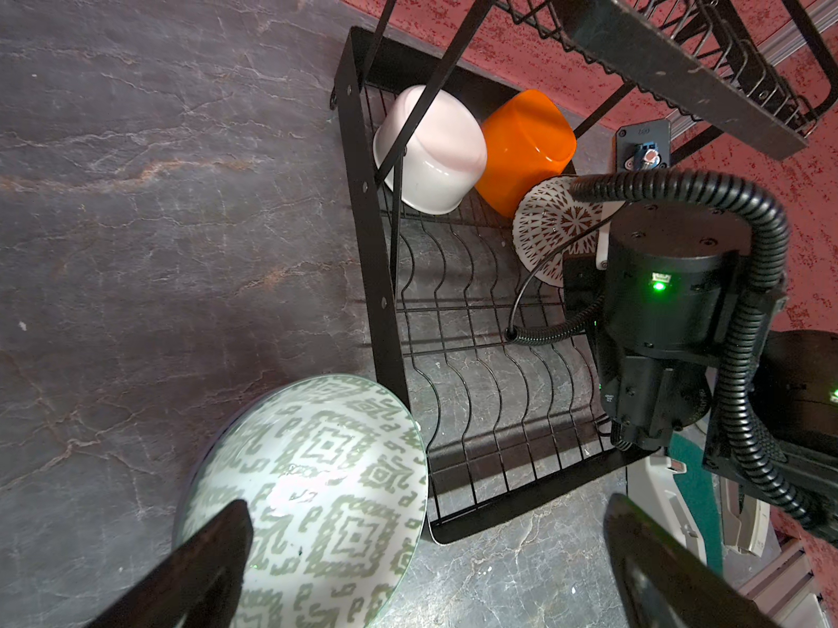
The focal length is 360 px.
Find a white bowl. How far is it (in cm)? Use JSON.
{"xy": [317, 455], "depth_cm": 18.9}
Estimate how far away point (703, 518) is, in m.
0.451
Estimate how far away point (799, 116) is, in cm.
24.3
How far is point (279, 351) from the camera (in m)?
0.276
